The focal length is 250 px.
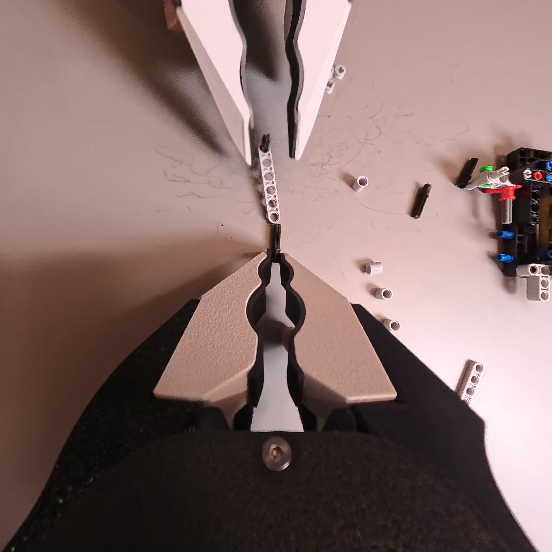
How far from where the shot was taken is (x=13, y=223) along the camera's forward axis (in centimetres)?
14.1

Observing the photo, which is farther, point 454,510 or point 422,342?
point 422,342

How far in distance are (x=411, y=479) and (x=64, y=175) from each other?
7.92 inches

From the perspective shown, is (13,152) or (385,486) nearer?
(385,486)

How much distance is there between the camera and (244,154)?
137 millimetres

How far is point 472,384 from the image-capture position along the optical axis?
6.31 inches

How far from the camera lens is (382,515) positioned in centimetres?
4.2

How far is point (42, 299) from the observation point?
0.139 metres

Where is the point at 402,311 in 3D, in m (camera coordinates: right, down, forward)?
(0.083, 0.023, 0.163)

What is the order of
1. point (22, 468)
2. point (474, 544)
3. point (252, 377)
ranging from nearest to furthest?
point (474, 544), point (252, 377), point (22, 468)

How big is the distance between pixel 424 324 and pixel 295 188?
123 mm

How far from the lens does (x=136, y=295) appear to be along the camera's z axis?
0.145 m

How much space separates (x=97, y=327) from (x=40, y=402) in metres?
0.047

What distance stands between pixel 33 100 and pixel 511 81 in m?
0.321

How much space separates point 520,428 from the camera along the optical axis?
16.6 centimetres

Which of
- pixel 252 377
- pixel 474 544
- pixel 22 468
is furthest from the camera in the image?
pixel 22 468

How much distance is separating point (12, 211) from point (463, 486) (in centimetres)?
21.9

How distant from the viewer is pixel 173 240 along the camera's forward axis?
150mm

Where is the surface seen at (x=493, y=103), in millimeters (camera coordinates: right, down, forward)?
(160, -127, 183)

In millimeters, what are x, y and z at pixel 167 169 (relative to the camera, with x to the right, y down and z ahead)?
(-65, -65, 153)

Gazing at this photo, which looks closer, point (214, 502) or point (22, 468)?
point (214, 502)

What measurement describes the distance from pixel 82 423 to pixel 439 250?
198mm

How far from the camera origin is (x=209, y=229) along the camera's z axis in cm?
15.3
